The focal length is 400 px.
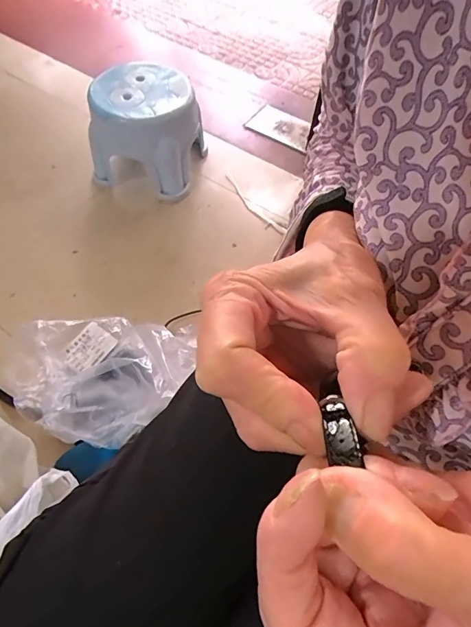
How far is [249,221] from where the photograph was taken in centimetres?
95.0

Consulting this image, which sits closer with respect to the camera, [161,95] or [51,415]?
[51,415]

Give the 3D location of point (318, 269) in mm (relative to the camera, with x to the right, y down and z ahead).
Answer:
(36, -19, 171)

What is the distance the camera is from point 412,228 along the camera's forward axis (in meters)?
0.195

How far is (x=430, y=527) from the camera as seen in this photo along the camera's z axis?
0.331ft

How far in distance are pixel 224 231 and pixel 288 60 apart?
0.894 meters

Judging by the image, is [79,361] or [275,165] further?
[275,165]

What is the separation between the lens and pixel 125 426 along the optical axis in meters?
0.552

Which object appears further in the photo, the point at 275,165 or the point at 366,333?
the point at 275,165

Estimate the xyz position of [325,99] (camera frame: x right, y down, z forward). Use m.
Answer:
(0.070, -0.165, 0.308)

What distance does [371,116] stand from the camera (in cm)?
20.0

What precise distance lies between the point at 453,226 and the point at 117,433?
0.499 m

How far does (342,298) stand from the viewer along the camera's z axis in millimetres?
151

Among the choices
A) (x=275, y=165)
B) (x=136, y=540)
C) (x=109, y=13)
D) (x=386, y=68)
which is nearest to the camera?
(x=386, y=68)

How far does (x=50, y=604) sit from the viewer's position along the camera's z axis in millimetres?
241

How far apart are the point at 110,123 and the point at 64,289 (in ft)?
1.201

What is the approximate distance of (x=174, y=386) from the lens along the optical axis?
479 millimetres

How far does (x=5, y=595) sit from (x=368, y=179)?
0.320 metres

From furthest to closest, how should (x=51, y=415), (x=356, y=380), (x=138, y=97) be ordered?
1. (x=138, y=97)
2. (x=51, y=415)
3. (x=356, y=380)

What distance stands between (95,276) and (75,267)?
0.045m

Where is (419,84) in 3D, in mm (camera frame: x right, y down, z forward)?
(84, -105, 183)

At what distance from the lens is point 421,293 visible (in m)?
0.190

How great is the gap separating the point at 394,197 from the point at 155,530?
0.249m
